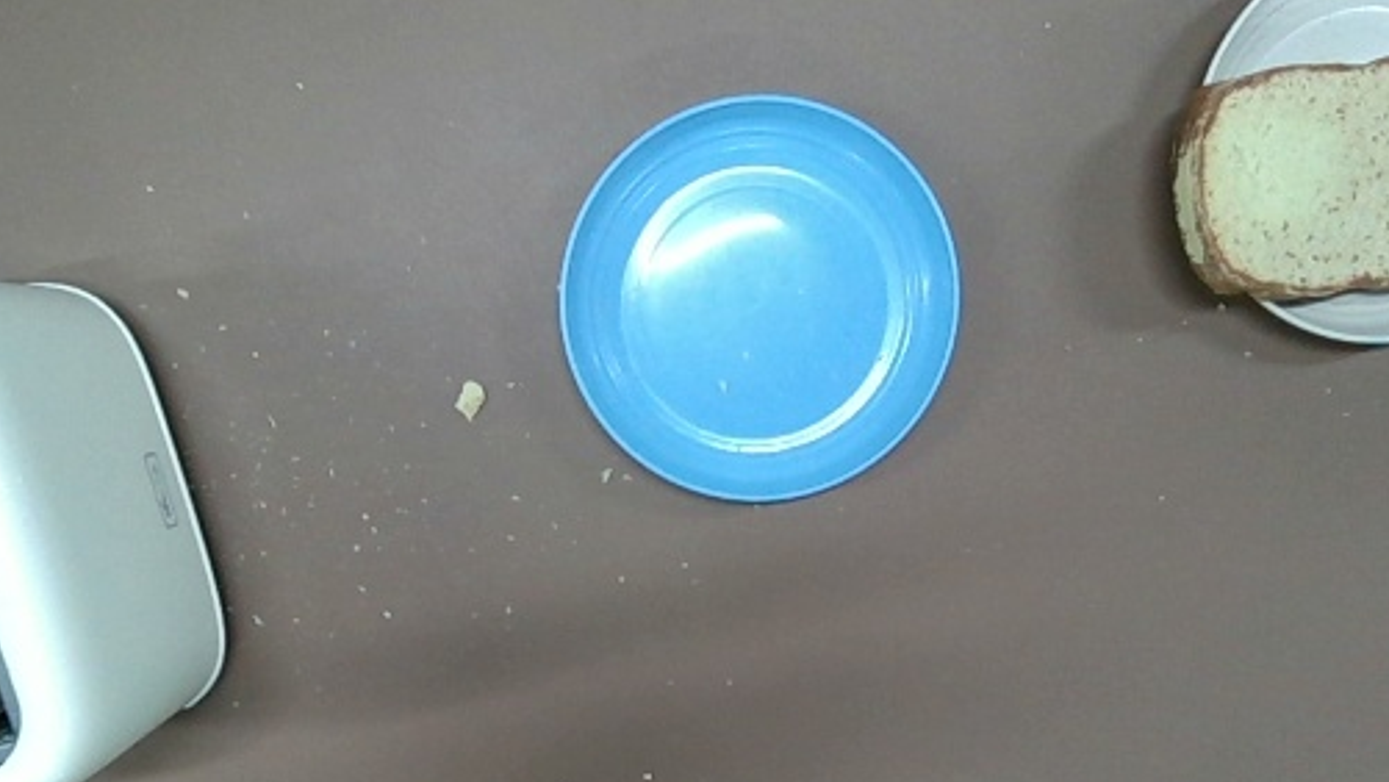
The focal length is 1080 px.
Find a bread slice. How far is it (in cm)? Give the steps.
Location: (1307, 164)
Endpoints: (1306, 69), (1309, 299)
Size in the image = √((1309 - 1306)² + (299 - 69)²) = 230 px
True size ≈ 10.9 cm
Depth = focal length · true size / size in the image = 1080 · 10.9 / 230 = 51.2 cm
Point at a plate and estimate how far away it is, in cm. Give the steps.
Location: (761, 284)
Endpoints: (759, 95), (759, 500)
Size in the image = 500 - 95 = 405 px
True size ≈ 20.0 cm
Depth = focal length · true size / size in the image = 1080 · 20.0 / 405 = 53.3 cm
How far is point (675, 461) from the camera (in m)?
0.55
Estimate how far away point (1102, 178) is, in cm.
54.8
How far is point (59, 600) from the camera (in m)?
0.42
